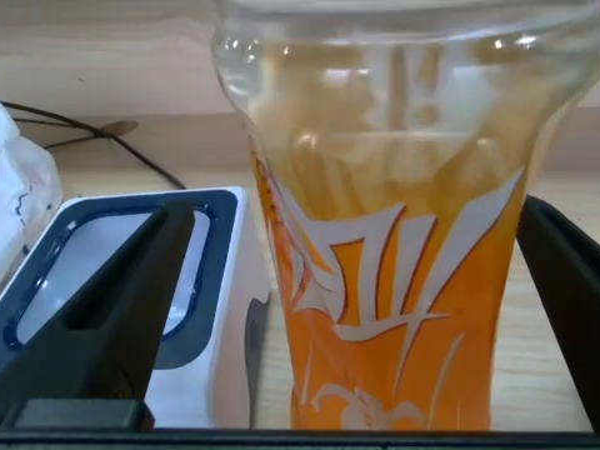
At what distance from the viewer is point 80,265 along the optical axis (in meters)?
0.176

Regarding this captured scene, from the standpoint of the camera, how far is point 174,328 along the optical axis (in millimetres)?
146

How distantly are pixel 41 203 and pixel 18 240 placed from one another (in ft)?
0.124

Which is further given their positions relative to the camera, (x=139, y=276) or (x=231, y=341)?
(x=231, y=341)

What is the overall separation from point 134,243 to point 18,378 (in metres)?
0.038

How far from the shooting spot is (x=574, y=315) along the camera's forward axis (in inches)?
3.48

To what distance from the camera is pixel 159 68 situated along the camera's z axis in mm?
463

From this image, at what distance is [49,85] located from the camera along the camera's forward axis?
0.503 m

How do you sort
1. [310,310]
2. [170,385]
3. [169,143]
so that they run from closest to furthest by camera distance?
[310,310]
[170,385]
[169,143]

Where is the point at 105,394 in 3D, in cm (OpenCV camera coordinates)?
(-3.4, 3.0, 7.3)

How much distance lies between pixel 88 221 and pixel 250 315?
8.7 cm

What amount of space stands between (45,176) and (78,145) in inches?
6.05

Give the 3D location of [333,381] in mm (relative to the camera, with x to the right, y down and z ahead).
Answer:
(8, 39, 101)

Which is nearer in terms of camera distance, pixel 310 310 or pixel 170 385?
pixel 310 310

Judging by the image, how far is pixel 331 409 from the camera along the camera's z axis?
109 mm

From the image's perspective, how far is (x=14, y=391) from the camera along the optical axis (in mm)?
67

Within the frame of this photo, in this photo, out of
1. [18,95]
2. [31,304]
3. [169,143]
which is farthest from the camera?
[18,95]

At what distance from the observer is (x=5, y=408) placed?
64 millimetres

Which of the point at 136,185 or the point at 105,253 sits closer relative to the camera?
the point at 105,253

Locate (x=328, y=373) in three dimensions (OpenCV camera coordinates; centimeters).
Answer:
(0.7, 3.6, 10.1)

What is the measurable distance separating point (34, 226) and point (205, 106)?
252 mm

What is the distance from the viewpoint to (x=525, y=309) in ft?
0.667

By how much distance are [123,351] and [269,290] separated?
0.147 m
